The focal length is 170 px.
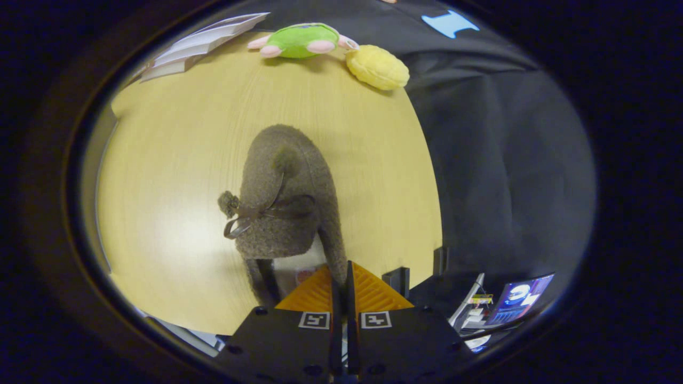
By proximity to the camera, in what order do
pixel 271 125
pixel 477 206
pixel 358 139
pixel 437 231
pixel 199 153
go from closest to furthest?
pixel 199 153 < pixel 271 125 < pixel 358 139 < pixel 437 231 < pixel 477 206

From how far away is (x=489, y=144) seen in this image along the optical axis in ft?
1.780

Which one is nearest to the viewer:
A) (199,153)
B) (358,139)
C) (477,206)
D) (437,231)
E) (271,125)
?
(199,153)

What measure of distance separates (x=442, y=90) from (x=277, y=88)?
835 mm

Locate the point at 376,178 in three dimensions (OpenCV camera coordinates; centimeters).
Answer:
(5.0, -3.7, 27.3)

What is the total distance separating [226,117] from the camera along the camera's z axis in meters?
0.164

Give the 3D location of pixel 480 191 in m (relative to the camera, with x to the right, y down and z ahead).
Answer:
(0.616, -0.037, 0.625)

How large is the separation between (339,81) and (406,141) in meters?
0.208

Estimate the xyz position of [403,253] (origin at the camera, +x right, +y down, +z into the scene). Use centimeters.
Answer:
(9.8, 10.6, 27.3)

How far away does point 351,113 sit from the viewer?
0.278 m

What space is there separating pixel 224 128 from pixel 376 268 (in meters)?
0.304

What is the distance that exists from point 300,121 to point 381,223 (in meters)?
0.211

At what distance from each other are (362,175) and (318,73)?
0.859ft

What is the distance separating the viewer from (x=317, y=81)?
25.6 centimetres

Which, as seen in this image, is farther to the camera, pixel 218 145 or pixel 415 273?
pixel 415 273

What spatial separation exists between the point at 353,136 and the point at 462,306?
972 millimetres

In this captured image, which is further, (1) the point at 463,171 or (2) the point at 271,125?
(1) the point at 463,171

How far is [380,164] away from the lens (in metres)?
0.285

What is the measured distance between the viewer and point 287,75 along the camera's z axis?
0.736 ft

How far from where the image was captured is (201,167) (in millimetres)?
143

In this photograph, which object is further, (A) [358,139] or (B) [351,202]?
(A) [358,139]

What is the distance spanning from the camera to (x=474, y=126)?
576 mm

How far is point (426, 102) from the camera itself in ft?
2.353
